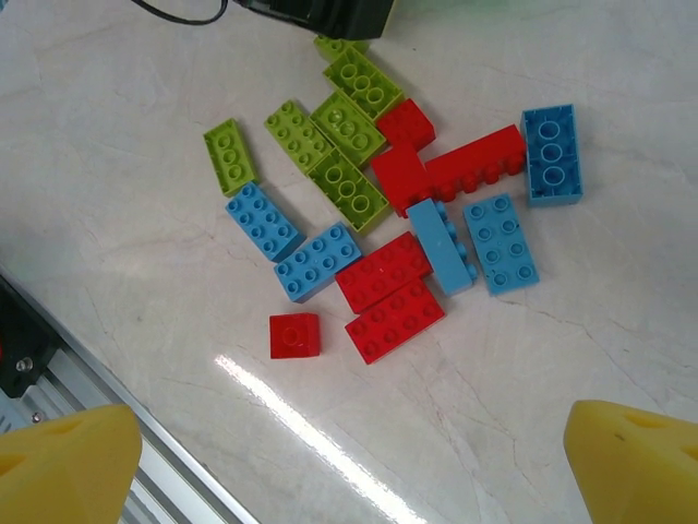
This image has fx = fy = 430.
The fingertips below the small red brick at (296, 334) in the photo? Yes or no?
Yes.

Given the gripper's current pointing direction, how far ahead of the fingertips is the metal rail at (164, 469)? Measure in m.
In the gripper's forward direction, the gap from the tips to the metal rail at (164, 469) measures 0.168 m.

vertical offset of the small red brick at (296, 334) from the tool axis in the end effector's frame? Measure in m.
The gripper's vertical error to the small red brick at (296, 334), expressed in its own frame, is 0.112 m down.

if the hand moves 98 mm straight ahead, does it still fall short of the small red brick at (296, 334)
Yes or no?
yes

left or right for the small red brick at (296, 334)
To reach the small red brick at (296, 334), the hand has to go left.

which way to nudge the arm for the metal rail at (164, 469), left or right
In the photo, the metal rail at (164, 469) is found to the left of the gripper.

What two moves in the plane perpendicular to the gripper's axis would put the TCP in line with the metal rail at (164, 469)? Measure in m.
In the tool frame, pointing the fingers straight at the metal rail at (164, 469) calls for a shift of 0.149 m left and 0.231 m down.

